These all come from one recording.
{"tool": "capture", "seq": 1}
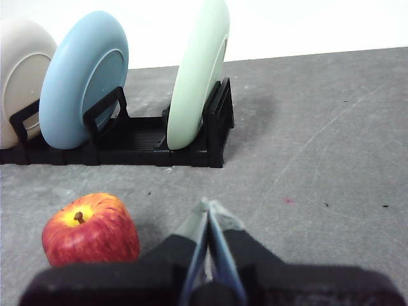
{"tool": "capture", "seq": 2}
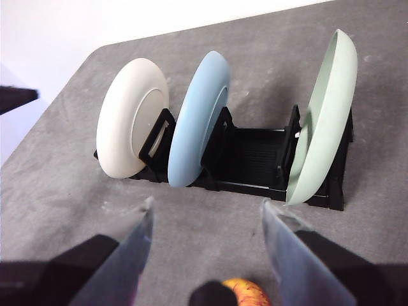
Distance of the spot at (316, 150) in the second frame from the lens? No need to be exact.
25 centimeters
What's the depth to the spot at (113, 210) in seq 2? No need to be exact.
52 centimeters
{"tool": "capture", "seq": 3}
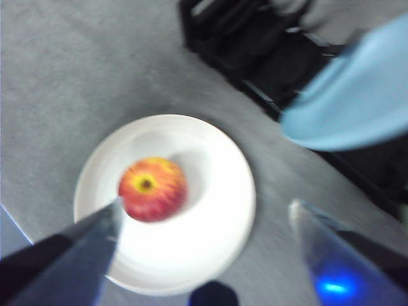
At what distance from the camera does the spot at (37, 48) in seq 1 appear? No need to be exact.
41 centimeters
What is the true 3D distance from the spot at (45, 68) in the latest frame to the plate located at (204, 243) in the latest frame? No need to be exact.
31 centimeters
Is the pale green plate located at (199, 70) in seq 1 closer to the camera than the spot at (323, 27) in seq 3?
yes
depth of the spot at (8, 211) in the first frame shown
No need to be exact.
35 centimeters
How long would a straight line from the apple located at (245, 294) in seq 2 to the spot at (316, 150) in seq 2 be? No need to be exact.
16 centimeters
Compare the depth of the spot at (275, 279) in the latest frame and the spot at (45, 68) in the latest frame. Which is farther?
the spot at (45, 68) in the latest frame
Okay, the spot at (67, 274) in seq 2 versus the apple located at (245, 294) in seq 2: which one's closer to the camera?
the spot at (67, 274) in seq 2
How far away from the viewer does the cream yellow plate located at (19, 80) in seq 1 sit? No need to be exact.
40 centimeters
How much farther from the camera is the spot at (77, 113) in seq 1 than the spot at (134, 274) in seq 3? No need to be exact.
5 centimeters
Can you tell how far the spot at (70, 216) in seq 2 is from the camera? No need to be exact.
55 centimeters
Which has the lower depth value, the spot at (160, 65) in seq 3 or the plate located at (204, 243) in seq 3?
the plate located at (204, 243) in seq 3
